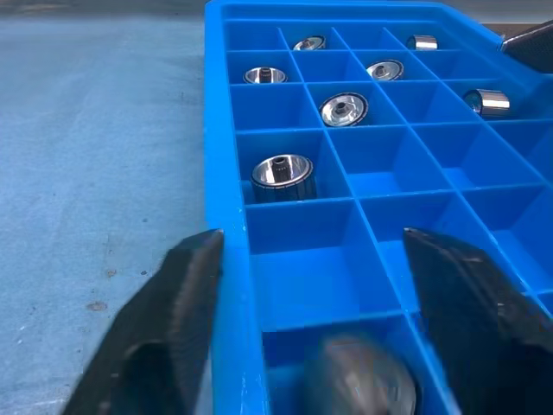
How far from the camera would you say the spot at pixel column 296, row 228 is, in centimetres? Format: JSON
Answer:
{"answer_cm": 16.6}
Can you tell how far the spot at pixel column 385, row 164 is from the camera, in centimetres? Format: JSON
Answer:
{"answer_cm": 21.7}
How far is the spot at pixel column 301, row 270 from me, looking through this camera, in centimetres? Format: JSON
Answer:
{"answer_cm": 16.7}
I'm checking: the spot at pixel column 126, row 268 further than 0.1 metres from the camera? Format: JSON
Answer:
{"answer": true}
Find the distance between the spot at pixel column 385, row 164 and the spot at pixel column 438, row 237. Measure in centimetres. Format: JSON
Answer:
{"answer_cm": 14.1}
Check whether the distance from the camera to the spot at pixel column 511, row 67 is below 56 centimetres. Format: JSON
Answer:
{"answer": true}
